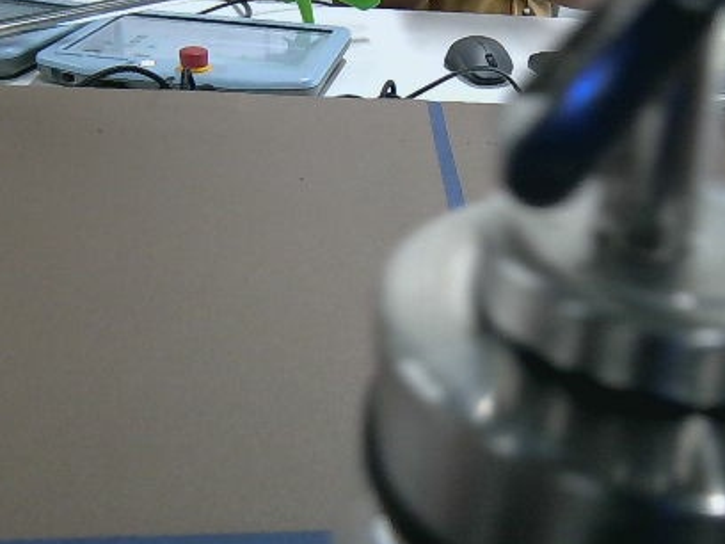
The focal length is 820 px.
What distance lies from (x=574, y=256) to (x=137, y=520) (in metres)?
0.195

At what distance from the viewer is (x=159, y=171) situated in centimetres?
48.1

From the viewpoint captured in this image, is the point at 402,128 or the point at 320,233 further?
the point at 402,128

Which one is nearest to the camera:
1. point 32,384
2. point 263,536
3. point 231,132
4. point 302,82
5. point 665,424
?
point 665,424

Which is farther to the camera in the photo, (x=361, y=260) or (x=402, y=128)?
(x=402, y=128)

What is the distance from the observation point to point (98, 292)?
374 mm

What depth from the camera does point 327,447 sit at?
0.293m

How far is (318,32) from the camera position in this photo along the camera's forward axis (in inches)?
39.39

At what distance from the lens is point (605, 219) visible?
4.66 inches

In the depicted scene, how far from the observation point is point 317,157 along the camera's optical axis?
506mm

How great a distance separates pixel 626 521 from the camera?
0.331 feet

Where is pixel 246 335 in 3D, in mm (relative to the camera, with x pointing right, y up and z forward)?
(-48, -26, 349)

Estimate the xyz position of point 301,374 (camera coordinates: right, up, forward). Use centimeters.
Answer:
(-2.4, -4.0, 32.8)

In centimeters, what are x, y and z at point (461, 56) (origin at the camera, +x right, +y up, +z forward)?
(11.8, 26.0, 97.6)

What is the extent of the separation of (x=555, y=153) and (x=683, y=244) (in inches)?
1.20

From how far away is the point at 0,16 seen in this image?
100.4 centimetres

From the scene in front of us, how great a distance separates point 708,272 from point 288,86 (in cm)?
75.8

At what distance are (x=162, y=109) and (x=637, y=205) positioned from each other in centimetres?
49.0

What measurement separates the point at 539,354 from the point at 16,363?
0.268 metres

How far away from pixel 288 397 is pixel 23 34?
2.475 feet

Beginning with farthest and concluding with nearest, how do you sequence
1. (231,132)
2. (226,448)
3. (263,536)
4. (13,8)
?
(13,8)
(231,132)
(226,448)
(263,536)

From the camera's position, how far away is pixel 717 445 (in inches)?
4.07

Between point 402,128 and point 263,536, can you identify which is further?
point 402,128
